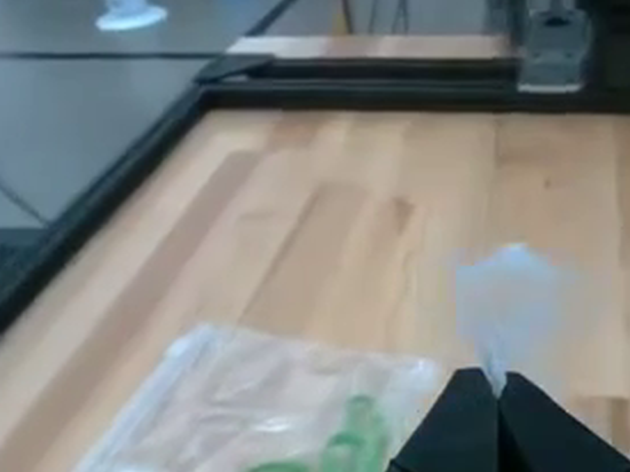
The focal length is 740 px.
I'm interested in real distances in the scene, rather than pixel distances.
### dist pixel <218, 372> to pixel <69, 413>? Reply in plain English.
Straight line: 7.8 cm.

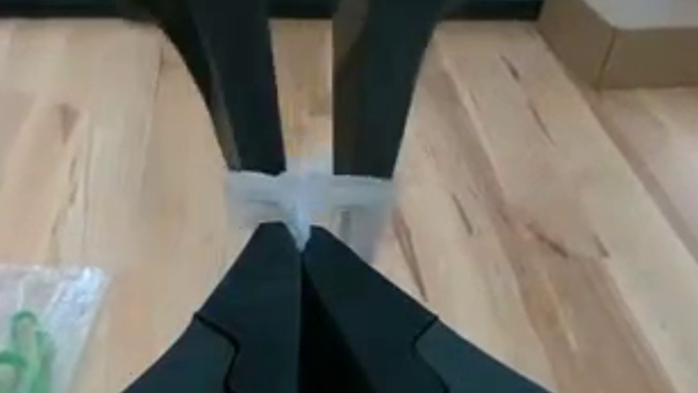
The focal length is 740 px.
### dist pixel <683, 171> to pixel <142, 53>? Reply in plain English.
Straight line: 39.1 cm.

